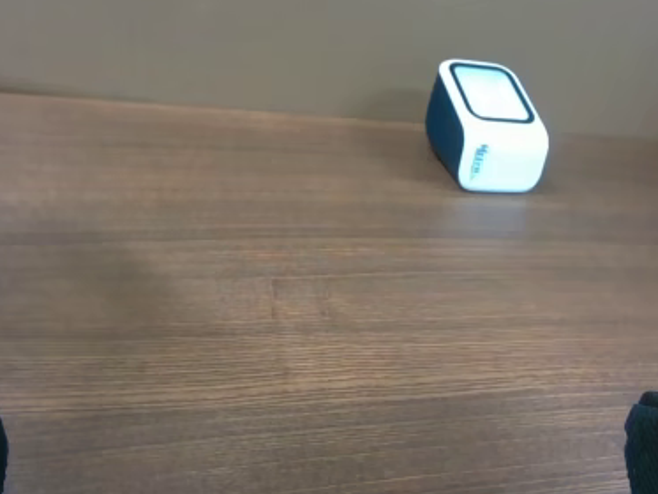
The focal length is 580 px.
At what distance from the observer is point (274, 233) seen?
426 millimetres

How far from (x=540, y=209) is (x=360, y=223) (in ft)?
0.607

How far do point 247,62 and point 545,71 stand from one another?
1.109 ft

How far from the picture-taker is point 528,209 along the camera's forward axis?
523 millimetres

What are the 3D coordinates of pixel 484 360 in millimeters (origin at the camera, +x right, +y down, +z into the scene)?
(95, 69, 351)

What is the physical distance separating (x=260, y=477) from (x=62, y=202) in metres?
0.259

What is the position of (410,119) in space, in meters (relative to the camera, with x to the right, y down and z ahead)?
(0.092, -0.146, 0.647)

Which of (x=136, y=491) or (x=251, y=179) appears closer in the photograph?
(x=136, y=491)

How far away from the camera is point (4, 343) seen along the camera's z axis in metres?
0.303

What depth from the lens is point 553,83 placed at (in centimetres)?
65.6

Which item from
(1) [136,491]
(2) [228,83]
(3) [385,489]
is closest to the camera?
(1) [136,491]

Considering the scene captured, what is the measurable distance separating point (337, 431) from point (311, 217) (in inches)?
7.71

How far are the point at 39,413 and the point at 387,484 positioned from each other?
0.168m

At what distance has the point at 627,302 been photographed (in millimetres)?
428

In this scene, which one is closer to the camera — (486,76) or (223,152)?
(223,152)

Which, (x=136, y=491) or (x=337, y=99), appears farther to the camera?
(x=337, y=99)

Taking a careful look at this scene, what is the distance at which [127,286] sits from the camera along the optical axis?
13.93 inches

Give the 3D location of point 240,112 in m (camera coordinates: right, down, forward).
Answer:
(-0.092, -0.140, 0.591)

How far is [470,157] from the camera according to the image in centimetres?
51.1

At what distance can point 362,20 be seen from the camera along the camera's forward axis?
57.3cm

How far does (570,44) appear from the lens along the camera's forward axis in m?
0.630

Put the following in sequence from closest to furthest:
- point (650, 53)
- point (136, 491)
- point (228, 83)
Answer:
point (136, 491)
point (228, 83)
point (650, 53)

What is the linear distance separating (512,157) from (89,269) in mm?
367
